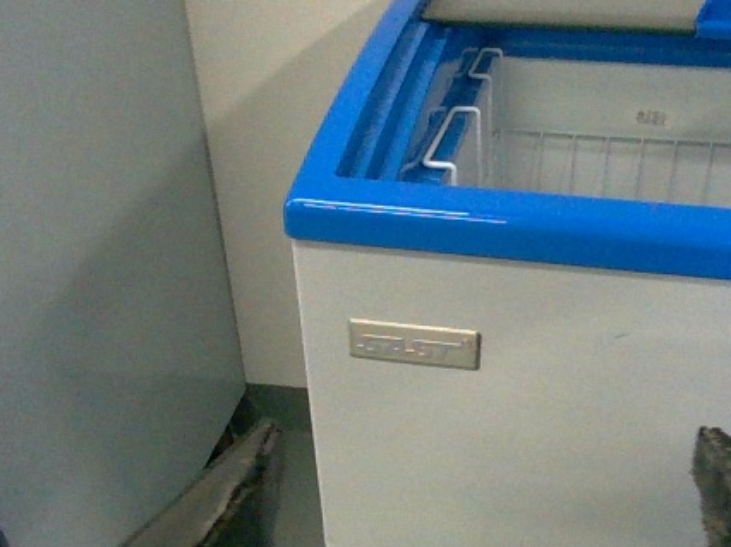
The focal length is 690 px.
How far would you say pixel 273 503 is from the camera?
0.317 ft

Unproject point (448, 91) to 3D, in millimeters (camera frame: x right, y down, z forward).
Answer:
(74, -159, 605)

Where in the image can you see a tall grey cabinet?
(31, 227)

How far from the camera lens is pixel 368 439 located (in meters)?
0.403

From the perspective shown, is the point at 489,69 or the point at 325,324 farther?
the point at 489,69

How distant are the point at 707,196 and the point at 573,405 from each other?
0.569 meters

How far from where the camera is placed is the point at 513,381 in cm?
35.7

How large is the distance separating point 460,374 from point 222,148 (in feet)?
2.288

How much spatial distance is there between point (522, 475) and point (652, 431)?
7.9 centimetres

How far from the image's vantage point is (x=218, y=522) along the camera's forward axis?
7.6 centimetres

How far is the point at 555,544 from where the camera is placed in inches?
16.00

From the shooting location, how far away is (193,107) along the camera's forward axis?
0.929 m

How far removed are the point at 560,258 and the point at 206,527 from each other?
264 mm

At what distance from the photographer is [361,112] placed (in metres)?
0.397

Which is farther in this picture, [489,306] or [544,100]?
[544,100]

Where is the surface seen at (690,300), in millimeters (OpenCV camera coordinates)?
(153, 13, 309)

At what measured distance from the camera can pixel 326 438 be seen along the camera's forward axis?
0.411 m
